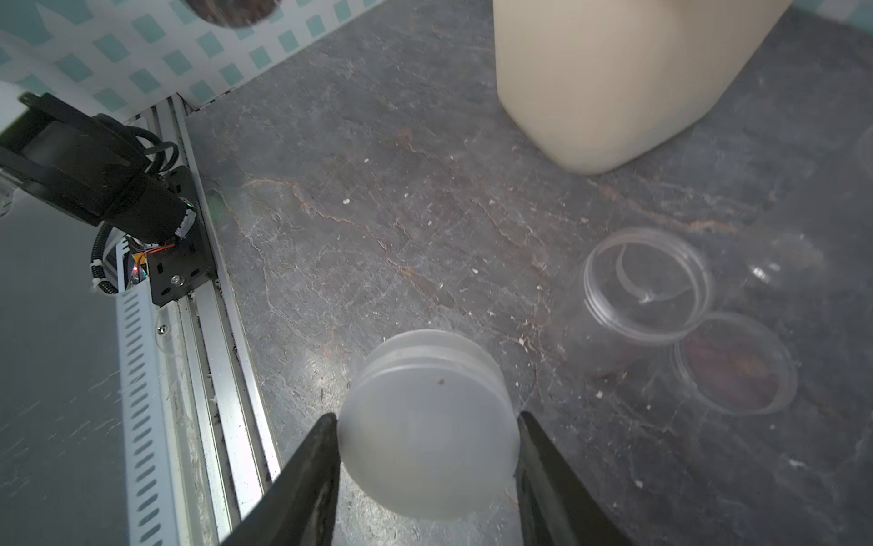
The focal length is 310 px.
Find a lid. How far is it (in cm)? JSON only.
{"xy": [735, 366], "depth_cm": 22.0}
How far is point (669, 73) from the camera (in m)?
0.22
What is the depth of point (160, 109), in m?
0.53
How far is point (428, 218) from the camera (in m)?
0.33
